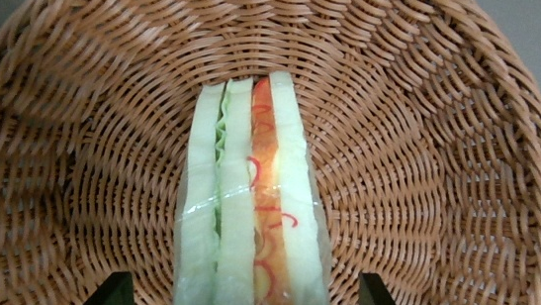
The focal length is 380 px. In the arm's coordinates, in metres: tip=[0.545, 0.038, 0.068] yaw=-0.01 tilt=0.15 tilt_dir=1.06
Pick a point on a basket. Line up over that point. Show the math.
Basket: at (433, 141)
Going straight down, the gripper lands at: (249, 278)
Offset right in the image ≈ 0.108 m
Offset up in the image ≈ 0.058 m
Image right, in the arm's axes = (cos(yaw), sin(yaw)) = (cos(-0.01), sin(-0.01)) = (1.000, -0.010)
Image up, in the arm's axes = (-sin(yaw), cos(yaw)) = (0.010, 1.000)
Move = offset right × image right + offset up × image up = 0.108 × (1.000, -0.010) + 0.058 × (0.010, 1.000) = (0.109, 0.057) m
Goal = tip + move = (0.545, 0.038) + (0.109, 0.057) = (0.654, 0.095) m
Length of the move = √(0.109² + 0.057²) = 0.123 m
Lined up before the move (within 0.02 m)? 0.123 ≥ 0.02, so no
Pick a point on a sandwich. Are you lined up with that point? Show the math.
Sandwich: at (256, 251)
Going straight down, the gripper lands at: (249, 278)
Offset right in the image ≈ 0.003 m
Offset up in the image ≈ 0.021 m
Image right, in the arm's axes = (cos(yaw), sin(yaw)) = (cos(-0.01), sin(-0.01)) = (1.000, -0.010)
Image up, in the arm's axes = (-sin(yaw), cos(yaw)) = (0.010, 1.000)
Move = offset right × image right + offset up × image up = 0.003 × (1.000, -0.010) + 0.021 × (0.010, 1.000) = (0.003, 0.021) m
Goal = tip + move = (0.545, 0.038) + (0.003, 0.021) = (0.548, 0.059) m
Length of the move = √(0.003² + 0.021²) = 0.021 m
Lined up (within 0.02 m)? 0.021 ≥ 0.02, so no
